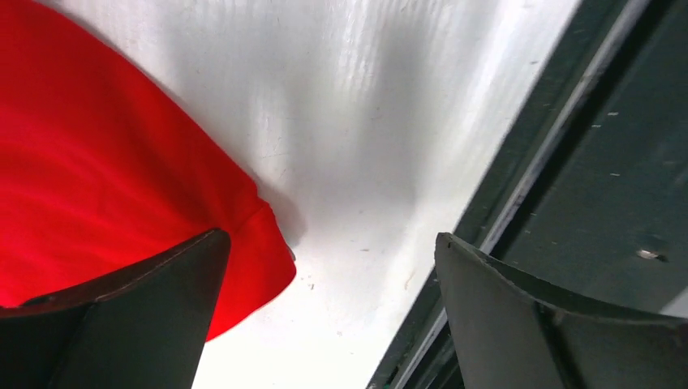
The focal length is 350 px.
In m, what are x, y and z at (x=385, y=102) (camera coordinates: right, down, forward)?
(0.018, -0.039, 0.141)

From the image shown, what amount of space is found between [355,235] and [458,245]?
6.7cm

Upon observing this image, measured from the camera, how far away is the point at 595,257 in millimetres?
199

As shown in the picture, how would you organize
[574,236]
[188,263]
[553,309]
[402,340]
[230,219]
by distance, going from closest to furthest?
1. [553,309]
2. [188,263]
3. [230,219]
4. [574,236]
5. [402,340]

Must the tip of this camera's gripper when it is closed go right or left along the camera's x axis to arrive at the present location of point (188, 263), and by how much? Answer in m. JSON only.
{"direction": "left", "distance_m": 0.044}

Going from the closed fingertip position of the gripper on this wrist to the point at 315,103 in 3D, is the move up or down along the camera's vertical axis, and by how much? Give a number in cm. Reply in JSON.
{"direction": "up", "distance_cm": 5.5}

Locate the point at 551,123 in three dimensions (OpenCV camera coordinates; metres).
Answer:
(0.093, -0.034, 0.155)

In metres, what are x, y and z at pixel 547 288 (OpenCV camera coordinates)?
(0.051, 0.022, 0.086)

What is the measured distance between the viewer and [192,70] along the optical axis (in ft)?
0.42

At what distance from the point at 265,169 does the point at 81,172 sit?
0.234 feet

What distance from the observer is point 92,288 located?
8.3cm

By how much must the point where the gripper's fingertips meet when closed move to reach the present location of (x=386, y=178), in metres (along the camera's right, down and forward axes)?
(0.026, -0.026, 0.012)

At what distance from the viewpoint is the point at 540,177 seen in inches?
6.74

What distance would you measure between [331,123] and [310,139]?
1.1 centimetres

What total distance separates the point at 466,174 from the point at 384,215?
43 millimetres

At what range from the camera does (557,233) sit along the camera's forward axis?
7.43 inches

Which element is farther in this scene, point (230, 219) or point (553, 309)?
point (230, 219)

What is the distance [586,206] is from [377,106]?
12.4cm

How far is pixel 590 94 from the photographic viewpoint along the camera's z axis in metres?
0.15

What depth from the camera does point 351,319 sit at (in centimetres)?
21.9

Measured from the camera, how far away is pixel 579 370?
59 mm

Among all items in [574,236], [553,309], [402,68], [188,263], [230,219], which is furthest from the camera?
[574,236]

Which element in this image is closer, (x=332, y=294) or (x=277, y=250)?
(x=277, y=250)

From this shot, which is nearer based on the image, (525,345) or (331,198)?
(525,345)

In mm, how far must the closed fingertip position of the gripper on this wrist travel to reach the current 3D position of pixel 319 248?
36

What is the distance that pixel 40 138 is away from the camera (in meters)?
0.13
